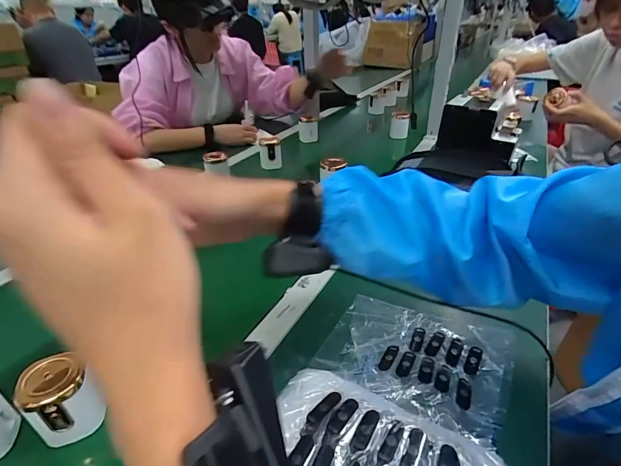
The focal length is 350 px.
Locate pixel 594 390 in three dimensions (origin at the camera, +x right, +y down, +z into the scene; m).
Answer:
(0.257, 0.142, 0.313)

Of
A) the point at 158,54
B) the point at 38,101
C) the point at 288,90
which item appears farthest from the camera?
the point at 288,90

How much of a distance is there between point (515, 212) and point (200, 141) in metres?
0.950

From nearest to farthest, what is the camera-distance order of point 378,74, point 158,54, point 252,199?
point 252,199 < point 158,54 < point 378,74

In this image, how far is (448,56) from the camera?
100.6 centimetres

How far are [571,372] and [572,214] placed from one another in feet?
1.033

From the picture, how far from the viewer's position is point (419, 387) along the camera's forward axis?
0.367 metres

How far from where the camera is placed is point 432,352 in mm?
415

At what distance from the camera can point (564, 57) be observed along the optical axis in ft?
3.657

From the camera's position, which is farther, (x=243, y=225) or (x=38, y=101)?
(x=243, y=225)

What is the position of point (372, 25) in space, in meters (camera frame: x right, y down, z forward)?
(0.366, -1.220, 2.038)

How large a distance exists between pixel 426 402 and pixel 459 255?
15.4 centimetres

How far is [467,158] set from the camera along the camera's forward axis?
2.708ft

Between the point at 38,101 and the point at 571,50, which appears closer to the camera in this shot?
the point at 38,101

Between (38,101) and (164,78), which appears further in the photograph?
(164,78)

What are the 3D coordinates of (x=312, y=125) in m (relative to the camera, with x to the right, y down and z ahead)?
(0.005, -0.339, 1.096)

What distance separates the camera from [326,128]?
56.63 inches

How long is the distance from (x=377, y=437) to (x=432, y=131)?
101.8 cm

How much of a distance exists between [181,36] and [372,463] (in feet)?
3.927

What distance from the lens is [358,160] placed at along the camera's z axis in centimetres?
117.1

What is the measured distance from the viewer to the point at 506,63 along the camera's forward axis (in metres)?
1.006

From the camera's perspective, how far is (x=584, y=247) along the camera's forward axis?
0.300 meters

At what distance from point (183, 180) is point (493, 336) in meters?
0.400
